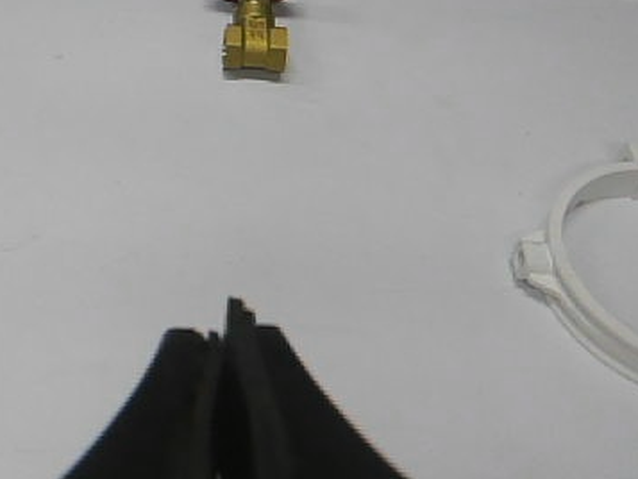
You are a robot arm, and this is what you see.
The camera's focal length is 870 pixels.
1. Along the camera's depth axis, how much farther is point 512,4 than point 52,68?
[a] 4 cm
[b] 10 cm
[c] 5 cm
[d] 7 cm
b
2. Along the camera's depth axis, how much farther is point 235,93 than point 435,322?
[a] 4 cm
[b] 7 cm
b
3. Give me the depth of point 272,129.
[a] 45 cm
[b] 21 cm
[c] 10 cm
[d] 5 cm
a
